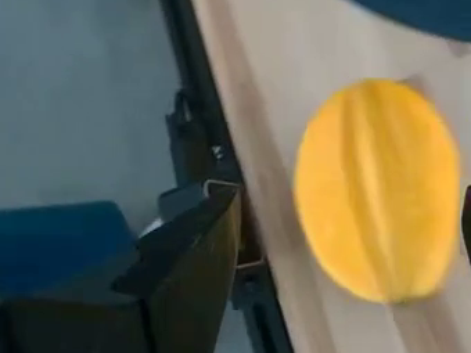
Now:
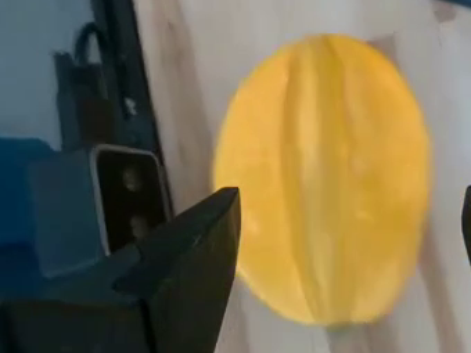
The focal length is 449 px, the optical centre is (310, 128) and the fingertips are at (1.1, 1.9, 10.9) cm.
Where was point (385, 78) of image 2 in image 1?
[417, 106]
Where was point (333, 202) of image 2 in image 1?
[388, 202]
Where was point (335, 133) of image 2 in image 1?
[385, 153]
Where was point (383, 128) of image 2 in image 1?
[420, 145]
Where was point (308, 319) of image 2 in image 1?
[376, 297]
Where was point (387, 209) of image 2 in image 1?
[431, 207]
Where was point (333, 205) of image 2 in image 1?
[388, 203]
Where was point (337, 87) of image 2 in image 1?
[382, 118]
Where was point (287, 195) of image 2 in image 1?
[353, 203]
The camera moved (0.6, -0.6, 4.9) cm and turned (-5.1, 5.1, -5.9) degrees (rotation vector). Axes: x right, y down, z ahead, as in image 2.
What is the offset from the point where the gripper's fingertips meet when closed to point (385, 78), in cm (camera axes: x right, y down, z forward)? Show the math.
Match in image 1: (417, 106)
Lens distortion: small
Corrected for the turn = (417, 106) rotated by (5.1, -5.1, 5.9) degrees = (380, 75)
Shift in x = 380 - 385 = -5 px, too small to triangulate
Estimated depth: about 14.1 cm
Right of the camera = (x - centre x) * depth / focal length = (385 - 310) * 14.1 / 449 = 2.4 cm
Down from the camera = (y - centre y) * depth / focal length = (78 - 128) * 14.1 / 449 = -1.6 cm
Offset = (right, down, depth) - fingertips = (2.4, -1.6, 14.1) - (1.1, 1.9, 10.9) = (1.3, -3.5, 3.2) cm
Between the fingers? no
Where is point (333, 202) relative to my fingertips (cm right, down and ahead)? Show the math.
Match in image 1: (388, 202)
Lens distortion: small
Corrected for the turn = (388, 202) rotated by (5.1, -5.1, 5.9) degrees = (341, 166)
Shift in y = 166 - 202 = -36 px
Pixels from centre = 166 - 128 = 38 px
Depth = (focal length * move down - pixels from centre * move ahead) / shift = (449 * (-0.6) - 38 * 4.9) / (-36) = (-269.4 - 186.2) / (-36) = -455.6 / (-36) = 12.7 cm
Right of the camera = (x - centre x) * depth / focal length = (333 - 310) * 12.7 / 449 = 0.7 cm
Down from the camera = (y - centre y) * depth / focal length = (202 - 128) * 12.7 / 449 = 2.1 cm
Offset = (right, down, depth) - fingertips = (0.7, 2.1, 12.7) - (1.1, 1.9, 10.9) = (-0.4, 0.2, 1.8) cm
Between the fingers? maybe
